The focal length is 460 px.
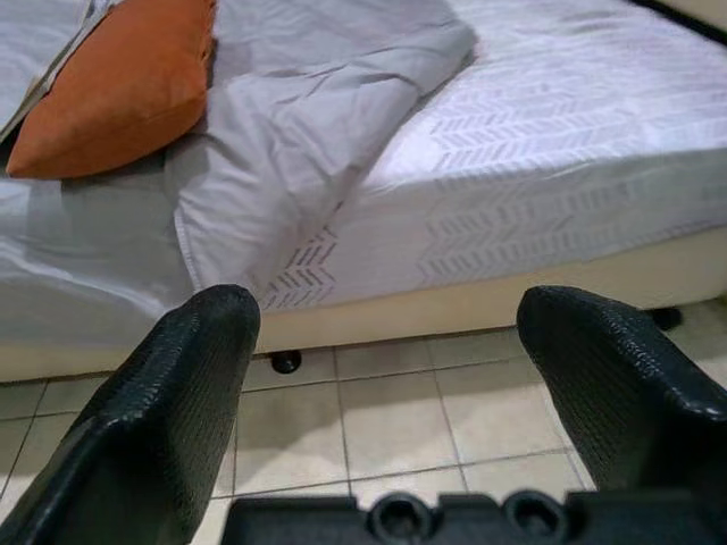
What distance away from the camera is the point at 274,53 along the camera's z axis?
0.792 m

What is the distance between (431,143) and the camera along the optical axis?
0.608 m

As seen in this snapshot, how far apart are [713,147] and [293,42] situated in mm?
681

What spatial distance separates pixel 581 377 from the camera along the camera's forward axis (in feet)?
0.260

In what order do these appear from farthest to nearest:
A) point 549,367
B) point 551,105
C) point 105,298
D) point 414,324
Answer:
point 414,324, point 551,105, point 105,298, point 549,367

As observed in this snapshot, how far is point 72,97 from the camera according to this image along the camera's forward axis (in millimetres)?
487

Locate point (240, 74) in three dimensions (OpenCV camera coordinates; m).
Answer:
(-0.190, -0.297, 0.704)

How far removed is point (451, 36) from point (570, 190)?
336 millimetres

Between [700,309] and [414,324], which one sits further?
[700,309]

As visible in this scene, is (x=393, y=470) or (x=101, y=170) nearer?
(x=101, y=170)

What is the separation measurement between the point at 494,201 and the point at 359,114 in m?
0.211

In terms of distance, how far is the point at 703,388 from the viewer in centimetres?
6.0

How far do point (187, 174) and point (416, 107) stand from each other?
334mm

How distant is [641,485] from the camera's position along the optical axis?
0.066 metres

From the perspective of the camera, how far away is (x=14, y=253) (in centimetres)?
54.3

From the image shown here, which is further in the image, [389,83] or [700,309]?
[700,309]

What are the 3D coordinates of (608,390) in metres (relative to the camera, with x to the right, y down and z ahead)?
(0.038, 0.019, 0.071)

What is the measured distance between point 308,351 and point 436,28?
0.638 meters

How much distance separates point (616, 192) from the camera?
2.082 feet

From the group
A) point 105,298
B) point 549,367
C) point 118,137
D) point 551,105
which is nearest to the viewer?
point 549,367

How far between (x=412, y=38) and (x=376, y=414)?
647 mm

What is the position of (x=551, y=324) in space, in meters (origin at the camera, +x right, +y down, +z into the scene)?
(0.037, 0.011, 0.091)

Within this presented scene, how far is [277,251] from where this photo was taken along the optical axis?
1.805 ft
